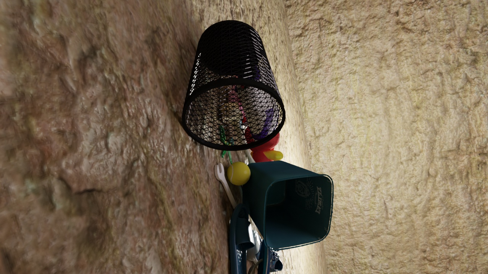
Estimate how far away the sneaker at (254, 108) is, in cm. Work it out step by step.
Edge pixels: (252, 67), (278, 124)
Real size parallel to the image plane ≈ 17.5 cm
Size in the image = sqrt((278 - 252)^2 + (124 - 67)^2) = 63 px
Focal length ≈ 350 px
Depth = focal length * real size / size in the image = 350 * 17.5 / 63 = 97.2 cm
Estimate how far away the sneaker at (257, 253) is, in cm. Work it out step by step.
Edge pixels: (252, 229), (270, 272)
Real size parallel to the image plane ≈ 14.2 cm
Size in the image = sqrt((270 - 252)^2 + (272 - 229)^2) = 47 px
Depth = focal length * real size / size in the image = 350 * 14.2 / 47 = 105.7 cm
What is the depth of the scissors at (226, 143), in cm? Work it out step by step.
Edge pixels: (220, 125), (231, 164)
Real size parallel to the image plane ≈ 11.4 cm
Size in the image = sqrt((231 - 220)^2 + (164 - 125)^2) = 41 px
Depth = focal length * real size / size in the image = 350 * 11.4 / 41 = 97.3 cm
